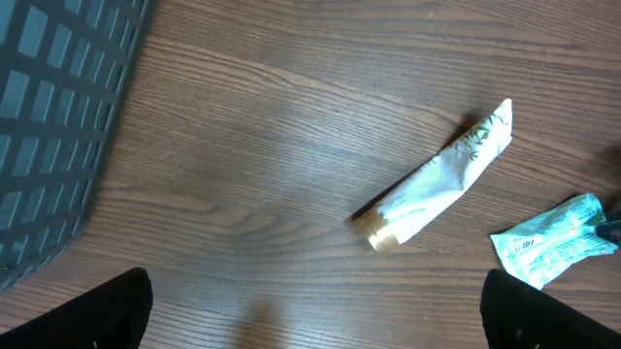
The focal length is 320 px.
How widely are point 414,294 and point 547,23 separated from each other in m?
0.363

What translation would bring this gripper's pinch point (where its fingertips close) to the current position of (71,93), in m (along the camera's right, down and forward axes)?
(-0.178, -0.095, 0.136)

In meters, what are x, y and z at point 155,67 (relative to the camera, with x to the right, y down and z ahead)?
(-0.167, -0.116, 0.334)

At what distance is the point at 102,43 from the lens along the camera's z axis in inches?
9.88

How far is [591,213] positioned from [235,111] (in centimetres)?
42.7

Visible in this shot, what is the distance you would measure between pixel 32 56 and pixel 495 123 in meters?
0.378

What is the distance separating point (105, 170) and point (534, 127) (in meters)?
0.496

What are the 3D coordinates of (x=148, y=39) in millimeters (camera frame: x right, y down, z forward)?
(-174, -145, 333)

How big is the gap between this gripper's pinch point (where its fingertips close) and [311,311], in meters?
0.294

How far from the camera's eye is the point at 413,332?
1.233 ft

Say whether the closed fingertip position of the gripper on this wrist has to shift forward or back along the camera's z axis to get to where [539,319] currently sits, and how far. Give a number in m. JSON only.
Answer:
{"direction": "back", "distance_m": 0.030}

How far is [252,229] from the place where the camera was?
35.2 centimetres

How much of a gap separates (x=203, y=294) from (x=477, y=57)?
41.8 centimetres

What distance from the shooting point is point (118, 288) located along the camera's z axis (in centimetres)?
8.0

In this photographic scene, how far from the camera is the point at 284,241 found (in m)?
0.356

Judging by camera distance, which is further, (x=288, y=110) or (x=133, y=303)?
(x=288, y=110)

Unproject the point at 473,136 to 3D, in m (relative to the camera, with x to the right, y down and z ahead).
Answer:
(0.170, -0.042, 0.332)

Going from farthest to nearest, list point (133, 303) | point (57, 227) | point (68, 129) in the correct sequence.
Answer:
point (57, 227)
point (68, 129)
point (133, 303)

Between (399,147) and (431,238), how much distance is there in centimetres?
11.5

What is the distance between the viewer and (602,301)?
0.398m

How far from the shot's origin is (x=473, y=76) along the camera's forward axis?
1.212 feet

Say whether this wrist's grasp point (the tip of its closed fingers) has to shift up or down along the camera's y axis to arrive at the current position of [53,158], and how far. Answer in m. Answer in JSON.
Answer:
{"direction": "up", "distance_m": 0.046}

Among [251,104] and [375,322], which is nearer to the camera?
[251,104]

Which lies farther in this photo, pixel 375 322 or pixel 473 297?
pixel 375 322

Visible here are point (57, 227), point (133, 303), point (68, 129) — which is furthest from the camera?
point (57, 227)

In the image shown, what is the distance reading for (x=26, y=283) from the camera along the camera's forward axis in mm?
332

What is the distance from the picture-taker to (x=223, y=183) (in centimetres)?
34.7
